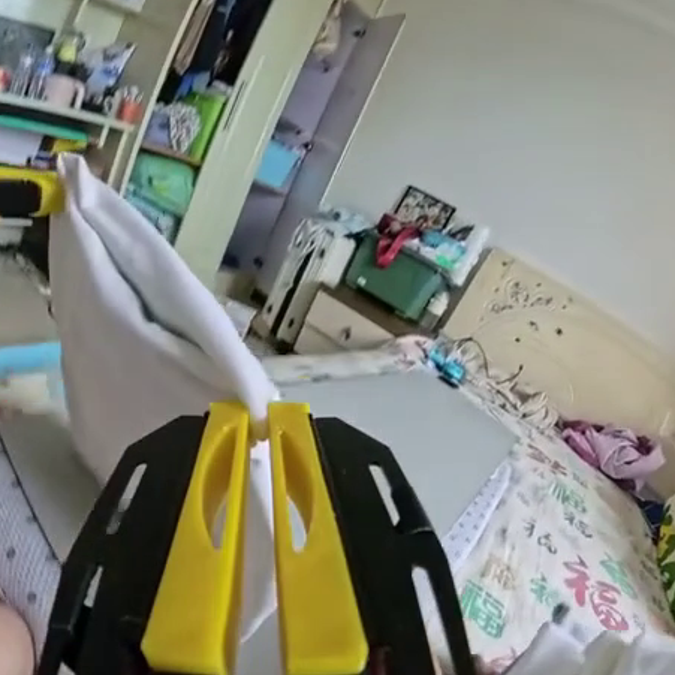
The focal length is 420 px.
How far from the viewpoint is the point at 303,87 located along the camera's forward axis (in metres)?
2.60

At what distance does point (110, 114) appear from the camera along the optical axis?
5.592 ft

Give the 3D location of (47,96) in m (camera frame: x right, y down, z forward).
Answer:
(-1.166, -1.101, 1.400)

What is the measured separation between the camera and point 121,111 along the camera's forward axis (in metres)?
1.71

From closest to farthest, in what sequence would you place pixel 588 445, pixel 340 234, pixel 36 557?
1. pixel 36 557
2. pixel 588 445
3. pixel 340 234

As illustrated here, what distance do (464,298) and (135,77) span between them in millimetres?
2004

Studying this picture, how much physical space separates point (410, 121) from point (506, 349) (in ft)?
4.66

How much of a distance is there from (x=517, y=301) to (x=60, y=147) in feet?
7.92

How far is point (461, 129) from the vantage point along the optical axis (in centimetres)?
228.3

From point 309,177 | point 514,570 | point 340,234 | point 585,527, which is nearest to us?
point 514,570

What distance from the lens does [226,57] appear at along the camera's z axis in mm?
2084

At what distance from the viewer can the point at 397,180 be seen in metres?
2.47

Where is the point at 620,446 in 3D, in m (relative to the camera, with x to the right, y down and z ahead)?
(1.263, 0.417, 1.629)

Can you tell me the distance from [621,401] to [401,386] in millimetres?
1345

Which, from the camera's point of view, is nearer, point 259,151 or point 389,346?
point 389,346

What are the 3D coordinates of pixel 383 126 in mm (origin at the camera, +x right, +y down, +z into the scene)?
(316, -1290, 2482)

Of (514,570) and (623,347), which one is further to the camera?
(623,347)

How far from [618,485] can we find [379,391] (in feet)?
4.19

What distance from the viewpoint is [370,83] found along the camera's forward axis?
8.151ft

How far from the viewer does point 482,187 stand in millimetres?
2248

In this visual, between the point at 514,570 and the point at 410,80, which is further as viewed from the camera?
the point at 410,80

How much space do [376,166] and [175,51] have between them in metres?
1.30

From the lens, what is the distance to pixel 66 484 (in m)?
0.35
